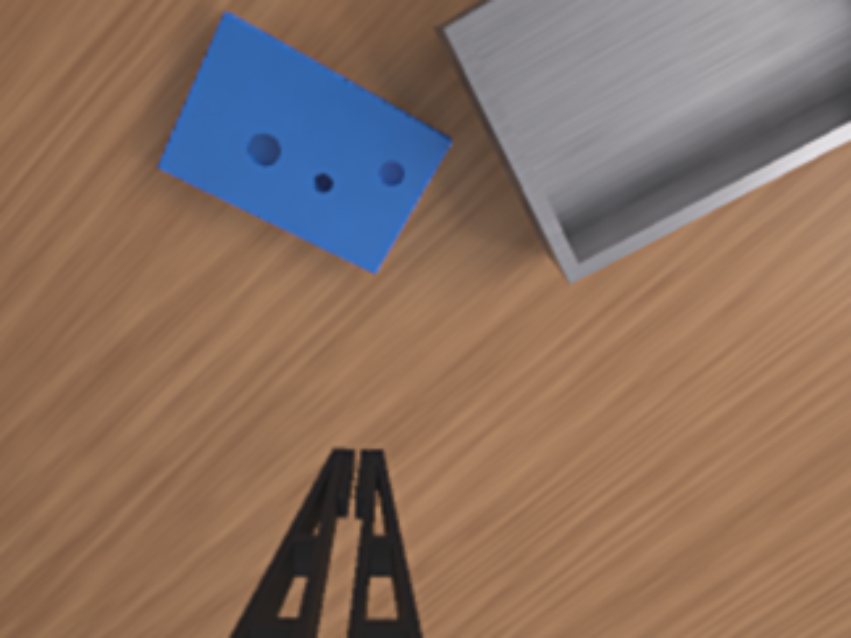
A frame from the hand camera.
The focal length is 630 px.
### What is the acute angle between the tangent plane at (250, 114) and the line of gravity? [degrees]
90 degrees.

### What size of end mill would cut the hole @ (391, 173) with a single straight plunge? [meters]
0.01 m.

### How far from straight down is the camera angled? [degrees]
27 degrees.

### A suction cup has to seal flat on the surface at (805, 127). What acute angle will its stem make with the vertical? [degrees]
87 degrees.

